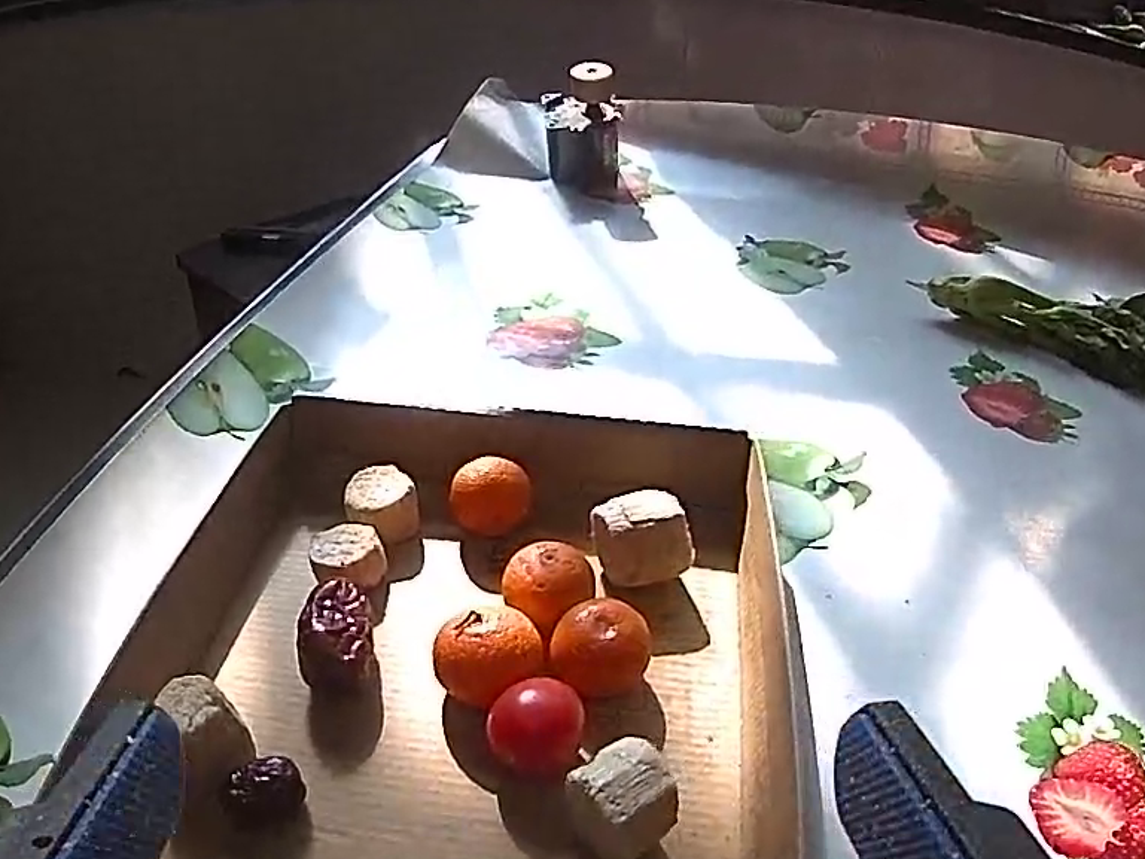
> Set the gripper width for the red tomato at (x=535, y=721): how wide is it?
approx. 29 millimetres
> Range to the red tomato at (x=535, y=721)?
approx. 265 millimetres
> depth from camera for the dark date at (x=337, y=621)
approx. 300 millimetres
